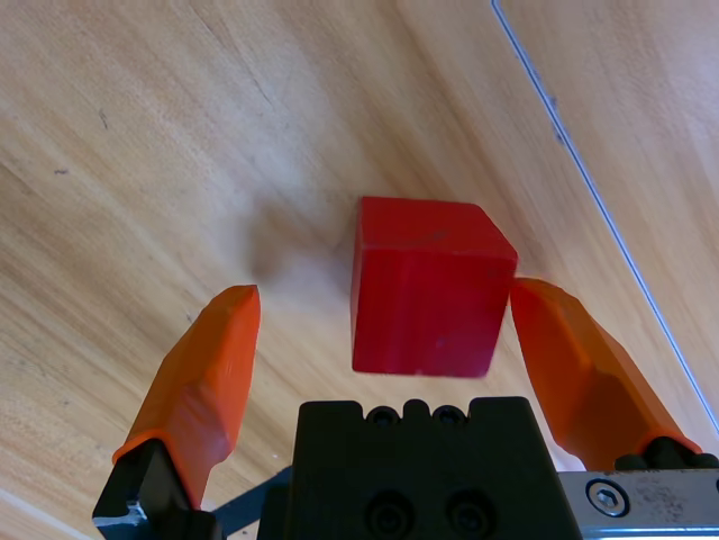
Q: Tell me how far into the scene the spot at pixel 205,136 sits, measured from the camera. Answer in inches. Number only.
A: 5.3
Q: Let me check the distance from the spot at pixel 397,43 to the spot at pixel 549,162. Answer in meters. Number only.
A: 0.061
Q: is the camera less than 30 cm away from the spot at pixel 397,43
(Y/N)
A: Y
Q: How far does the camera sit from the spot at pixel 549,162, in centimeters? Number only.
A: 14.0
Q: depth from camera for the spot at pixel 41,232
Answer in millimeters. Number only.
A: 148
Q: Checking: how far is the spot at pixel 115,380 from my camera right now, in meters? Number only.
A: 0.179
